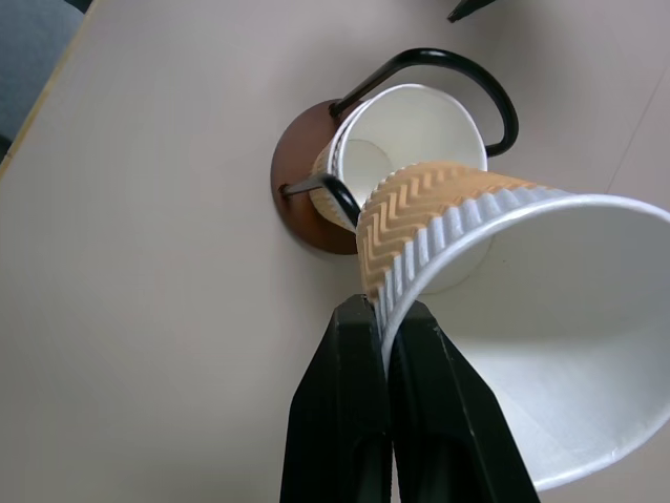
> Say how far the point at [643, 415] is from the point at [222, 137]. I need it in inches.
The direct distance between the point at [643, 415] and the point at [222, 137] works out to 9.7 inches.
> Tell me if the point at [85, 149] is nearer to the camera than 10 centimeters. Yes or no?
no
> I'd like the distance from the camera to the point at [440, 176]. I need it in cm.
The estimated depth of the point at [440, 176] from the camera is 10.5 centimeters.
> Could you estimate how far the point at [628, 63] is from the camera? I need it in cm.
The point at [628, 63] sits 37.6 centimeters from the camera.
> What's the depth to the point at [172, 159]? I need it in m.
The point at [172, 159] lies at roughly 0.255 meters from the camera.
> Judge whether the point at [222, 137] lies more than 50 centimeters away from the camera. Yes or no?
no
